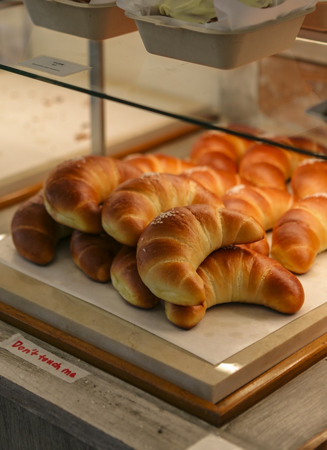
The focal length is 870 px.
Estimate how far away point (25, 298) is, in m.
0.950
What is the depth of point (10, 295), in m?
0.964
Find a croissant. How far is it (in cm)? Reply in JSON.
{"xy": [240, 285], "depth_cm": 91.2}
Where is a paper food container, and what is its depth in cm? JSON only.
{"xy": [219, 41], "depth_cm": 80.3}
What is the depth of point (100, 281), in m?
0.978
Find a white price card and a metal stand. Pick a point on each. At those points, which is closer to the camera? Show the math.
White price card: pixel (53, 65), depth ≈ 91.1 cm
Metal stand: pixel (96, 100), depth ≈ 121.9 cm
Compare the depths: 91.1 < 121.9
Closer: white price card
